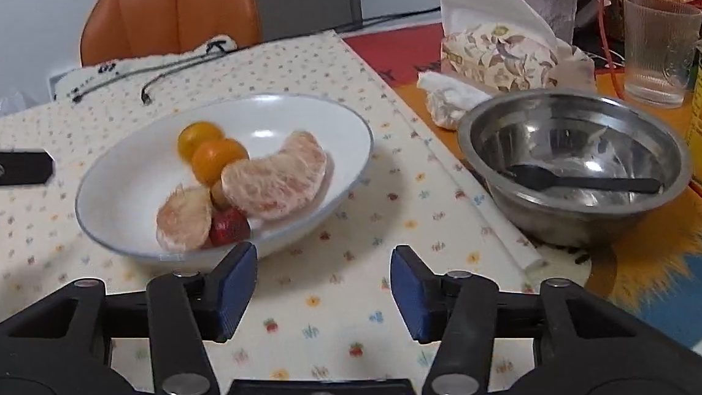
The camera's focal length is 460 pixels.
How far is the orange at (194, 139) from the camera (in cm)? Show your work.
True size ≈ 3.6 cm
Opposite edges: (178, 151), (215, 125)
Apparent size = sqrt((215 - 178)^2 + (151 - 125)^2) = 45 px
Distance from the camera = focal length * true size / apparent size = 460 * 3.6 / 45 = 36.8 cm
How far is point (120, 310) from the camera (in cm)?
8.3
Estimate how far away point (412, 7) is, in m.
1.488
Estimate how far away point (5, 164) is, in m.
0.185
